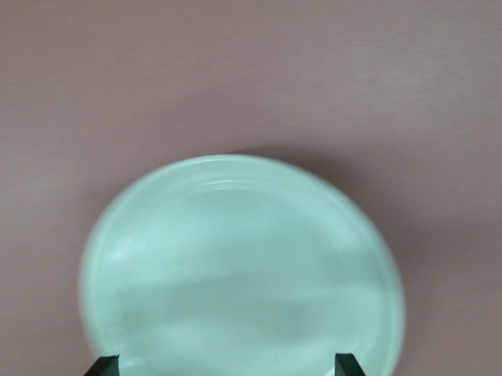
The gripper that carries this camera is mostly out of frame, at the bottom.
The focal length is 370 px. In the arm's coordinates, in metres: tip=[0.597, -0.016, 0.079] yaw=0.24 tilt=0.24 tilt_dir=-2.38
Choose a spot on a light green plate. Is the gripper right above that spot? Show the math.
Light green plate: at (233, 270)
Spot straight below the gripper: (258, 291)
Offset right in the picture ≈ -0.016 m
Offset up in the picture ≈ 0.013 m
Picture right, in the arm's axes = (cos(yaw), sin(yaw)) = (cos(0.24), sin(0.24)) = (0.971, 0.238)
Picture up, in the arm's axes = (-sin(yaw), cos(yaw)) = (-0.238, 0.971)
Move = offset right × picture right + offset up × picture up = -0.016 × (0.971, 0.238) + 0.013 × (-0.238, 0.971) = (-0.019, 0.009) m
Goal = tip + move = (0.597, -0.016) + (-0.019, 0.009) = (0.578, -0.007) m
Distance to move = √((-0.019)² + 0.009²) = 0.021 m
Lined up (within 0.02 m)? 0.021 ≥ 0.02, so no
